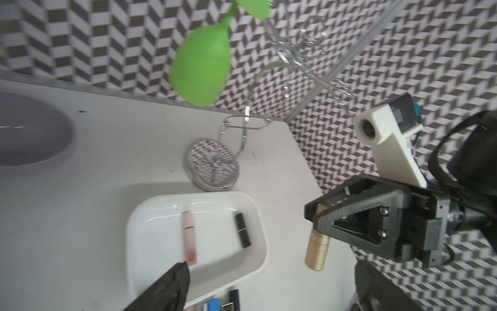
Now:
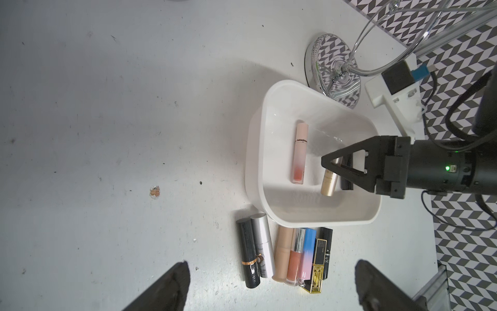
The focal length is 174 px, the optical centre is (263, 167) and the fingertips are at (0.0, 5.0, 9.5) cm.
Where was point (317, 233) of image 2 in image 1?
[225, 299]
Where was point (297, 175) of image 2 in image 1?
[191, 257]
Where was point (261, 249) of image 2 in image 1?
out of view
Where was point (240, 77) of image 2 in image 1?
[118, 202]
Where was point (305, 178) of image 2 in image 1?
[198, 257]
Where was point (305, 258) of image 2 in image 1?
out of view
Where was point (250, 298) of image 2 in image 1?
out of view
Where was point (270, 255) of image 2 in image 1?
out of view
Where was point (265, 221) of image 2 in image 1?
out of view
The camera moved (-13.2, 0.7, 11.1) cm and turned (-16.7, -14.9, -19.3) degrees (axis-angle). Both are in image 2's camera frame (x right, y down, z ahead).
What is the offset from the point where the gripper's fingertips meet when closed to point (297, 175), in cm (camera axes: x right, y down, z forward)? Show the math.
Match in image 1: (191, 257)
Lens distortion: small
Without the rotation = (191, 257) rotated by (16.7, 14.9, 19.3) degrees = (229, 179)
Shift in x = 229 - 297 = -68 px
Pixels from centre = 229 - 263 = -34 px
Depth = (focal length * move right - pixels from centre * move ahead) / shift = (174 * (-13.2) - (-34) * 11.1) / (-68) = (-2296.8 - (-377.4)) / (-68) = -1919.4 / (-68) = 28.2 cm
Right of the camera = (x - centre x) * depth / focal length = (297 - 263) * 28.2 / 174 = 5.5 cm
Down from the camera = (y - centre y) * depth / focal length = (175 - 167) * 28.2 / 174 = 1.3 cm
From the fingertips = (right, down, depth) - fingertips = (5.5, 1.3, 28.2) - (0.0, 5.0, 9.5) = (5.5, -3.7, 18.7) cm
If I closed now, would that point be between the fingertips? no
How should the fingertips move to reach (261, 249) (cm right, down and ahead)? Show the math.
Match in image 1: out of view, so can't triangulate
Estimated depth ~ 23.4 cm
Right of the camera ~ -0.3 cm
Down from the camera ~ 10.3 cm
From the fingertips = (right, down, depth) - fingertips = (-0.3, 10.3, 23.4) - (0.0, 5.0, 9.5) = (-0.3, 5.3, 13.9) cm
If I closed now, would that point be between the fingertips? no
